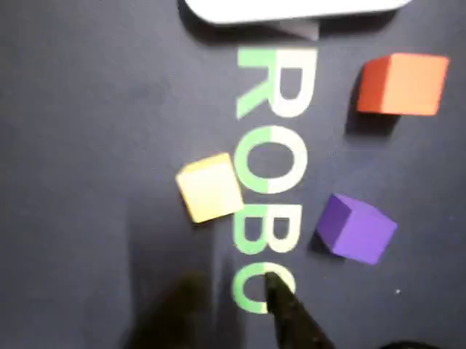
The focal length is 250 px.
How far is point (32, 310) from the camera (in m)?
0.18
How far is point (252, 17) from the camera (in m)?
0.11
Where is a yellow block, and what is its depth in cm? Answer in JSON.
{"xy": [207, 182], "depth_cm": 12.2}
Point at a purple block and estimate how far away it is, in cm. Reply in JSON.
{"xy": [357, 232], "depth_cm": 12.9}
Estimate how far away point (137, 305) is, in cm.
17.6
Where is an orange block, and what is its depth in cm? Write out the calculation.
Pixel: (402, 83)
Endpoints: (401, 114), (405, 53)
Apparent size = √((405 - 401)² + (114 - 53)²) = 61 px
Real size ≈ 2.5 cm
Depth = focal length × real size / apparent size = 250 × 2.5 / 61 = 10.2 cm
